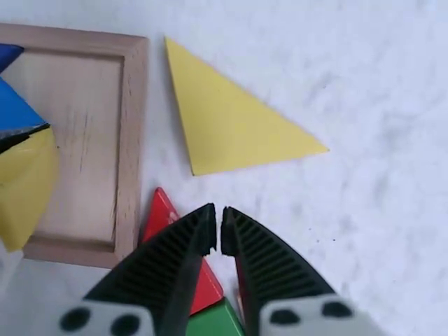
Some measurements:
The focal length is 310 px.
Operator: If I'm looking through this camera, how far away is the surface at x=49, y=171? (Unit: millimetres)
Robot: 147 millimetres
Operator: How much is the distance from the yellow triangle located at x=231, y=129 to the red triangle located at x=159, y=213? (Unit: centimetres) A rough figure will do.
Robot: 6 centimetres
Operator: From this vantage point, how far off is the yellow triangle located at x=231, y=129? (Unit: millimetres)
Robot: 156 millimetres
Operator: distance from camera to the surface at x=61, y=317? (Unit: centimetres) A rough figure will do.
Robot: 7 centimetres
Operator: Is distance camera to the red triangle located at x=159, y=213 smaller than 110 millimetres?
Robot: No
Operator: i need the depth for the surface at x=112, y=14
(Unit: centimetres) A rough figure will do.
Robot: 16 centimetres
